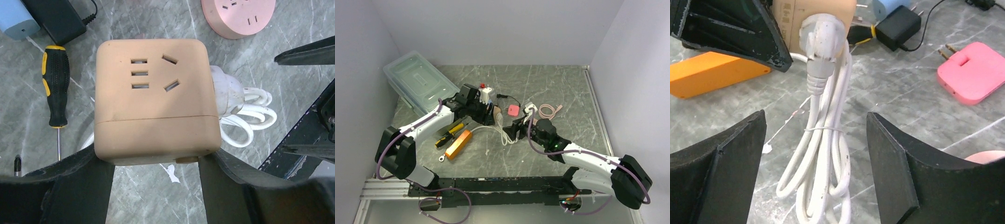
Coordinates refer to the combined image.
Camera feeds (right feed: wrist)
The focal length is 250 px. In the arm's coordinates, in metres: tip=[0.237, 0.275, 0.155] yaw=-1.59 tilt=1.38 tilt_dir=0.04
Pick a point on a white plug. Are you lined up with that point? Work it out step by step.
White plug: pixel (822, 37)
Going straight down, the gripper lands at: (836, 139)
Error right in the image ≈ 0.007 m, after correcting for the viewing angle (in raw pixels, the point is left of the landing spot)
Error up in the image ≈ 0.050 m
Image right, in the arm's axes = (cos(yaw), sin(yaw)) = (cos(-1.59), sin(-1.59)) = (-0.019, -1.000)
Image up, in the arm's axes = (-sin(yaw), cos(yaw)) = (1.000, -0.019)
Move = error right × image right + error up × image up = 0.007 × (-0.019, -1.000) + 0.050 × (1.000, -0.019) = (0.050, -0.008) m
New position = tip + move = (0.237, 0.275) + (0.050, -0.008) = (0.287, 0.267) m
Length of the move = √(0.050² + (-0.008)²) = 0.051 m
Lined up (within 0.02 m)? 0.051 ≥ 0.02, so no
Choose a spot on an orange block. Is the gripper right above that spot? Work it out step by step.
Orange block: pixel (710, 71)
Going straight down, the gripper lands at: (836, 139)
Error right in the image ≈ -0.189 m
Error up in the image ≈ 0.122 m
Image right, in the arm's axes = (cos(yaw), sin(yaw)) = (cos(-1.59), sin(-1.59)) = (-0.019, -1.000)
Image up, in the arm's axes = (-sin(yaw), cos(yaw)) = (1.000, -0.019)
Move = error right × image right + error up × image up = -0.189 × (-0.019, -1.000) + 0.122 × (1.000, -0.019) = (0.126, 0.187) m
New position = tip + move = (0.237, 0.275) + (0.126, 0.187) = (0.363, 0.462) m
Length of the move = √(0.126² + 0.187²) = 0.225 m
Lined up (within 0.02 m)? 0.225 ≥ 0.02, so no
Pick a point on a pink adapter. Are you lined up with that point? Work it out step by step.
Pink adapter: pixel (975, 71)
Going straight down, the gripper lands at: (836, 139)
Error right in the image ≈ 0.136 m
Error up in the image ≈ 0.089 m
Image right, in the arm's axes = (cos(yaw), sin(yaw)) = (cos(-1.59), sin(-1.59)) = (-0.019, -1.000)
Image up, in the arm's axes = (-sin(yaw), cos(yaw)) = (1.000, -0.019)
Move = error right × image right + error up × image up = 0.136 × (-0.019, -1.000) + 0.089 × (1.000, -0.019) = (0.086, -0.138) m
New position = tip + move = (0.237, 0.275) + (0.086, -0.138) = (0.323, 0.137) m
Length of the move = √(0.086² + (-0.138)²) = 0.163 m
Lined up (within 0.02 m)? 0.163 ≥ 0.02, so no
